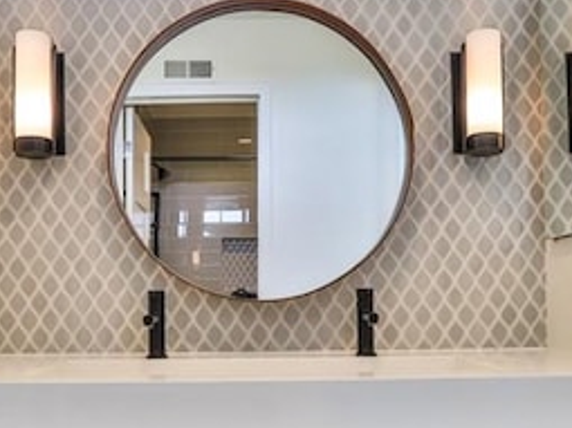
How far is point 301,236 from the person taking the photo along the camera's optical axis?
165cm

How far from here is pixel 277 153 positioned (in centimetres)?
164

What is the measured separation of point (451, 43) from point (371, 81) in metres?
0.24

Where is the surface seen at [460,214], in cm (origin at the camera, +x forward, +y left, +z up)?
(170, -45, -1)

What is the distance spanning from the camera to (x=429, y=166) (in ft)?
5.61

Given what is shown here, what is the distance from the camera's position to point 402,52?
69.0 inches

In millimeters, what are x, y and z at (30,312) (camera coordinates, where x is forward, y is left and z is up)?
(1594, 667, -260)

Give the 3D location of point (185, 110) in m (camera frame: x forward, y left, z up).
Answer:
(1.67, 0.26, 0.25)

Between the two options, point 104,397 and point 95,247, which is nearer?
point 104,397

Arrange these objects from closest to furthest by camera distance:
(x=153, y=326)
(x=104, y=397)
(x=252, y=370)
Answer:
1. (x=104, y=397)
2. (x=252, y=370)
3. (x=153, y=326)

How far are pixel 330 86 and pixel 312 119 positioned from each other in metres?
0.10

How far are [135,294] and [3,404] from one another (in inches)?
25.0

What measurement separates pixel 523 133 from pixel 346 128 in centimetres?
47

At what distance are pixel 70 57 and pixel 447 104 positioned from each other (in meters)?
0.99

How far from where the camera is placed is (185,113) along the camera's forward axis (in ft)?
5.47

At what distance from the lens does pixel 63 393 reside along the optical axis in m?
1.01

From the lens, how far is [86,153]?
1.67 metres

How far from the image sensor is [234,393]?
3.35ft

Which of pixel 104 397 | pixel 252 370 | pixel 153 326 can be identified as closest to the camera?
pixel 104 397

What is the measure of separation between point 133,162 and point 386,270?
71 centimetres

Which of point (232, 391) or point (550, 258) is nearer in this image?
point (232, 391)

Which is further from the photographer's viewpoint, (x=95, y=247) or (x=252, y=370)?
(x=95, y=247)

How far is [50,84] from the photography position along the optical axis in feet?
5.30
